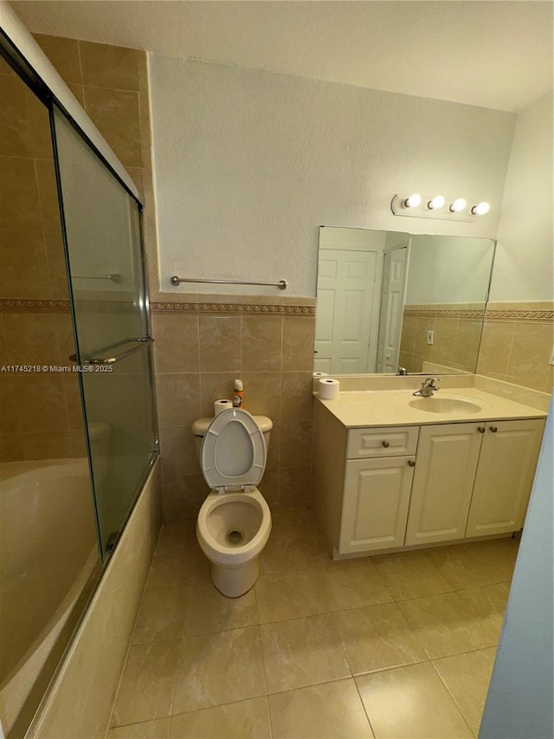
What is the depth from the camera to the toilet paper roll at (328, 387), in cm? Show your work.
Edge pixels: (328, 378), (328, 400)
Real span across the line of sight ≈ 13.1 cm
Span in the image = 400 - 378 = 22 px
Focal length ≈ 290 px
Depth = focal length × real span / span in the image = 290 × 13.1 / 22 = 172.7 cm
